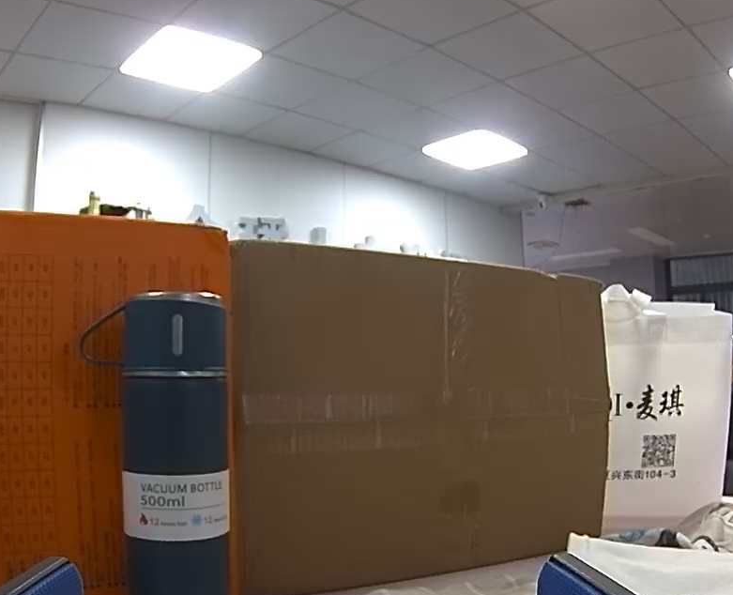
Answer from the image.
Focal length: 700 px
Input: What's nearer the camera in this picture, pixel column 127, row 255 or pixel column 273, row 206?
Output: Pixel column 127, row 255
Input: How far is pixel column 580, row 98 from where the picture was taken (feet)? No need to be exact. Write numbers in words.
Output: Thirteen feet
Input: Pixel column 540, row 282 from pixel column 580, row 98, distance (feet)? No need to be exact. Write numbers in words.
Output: Twelve feet
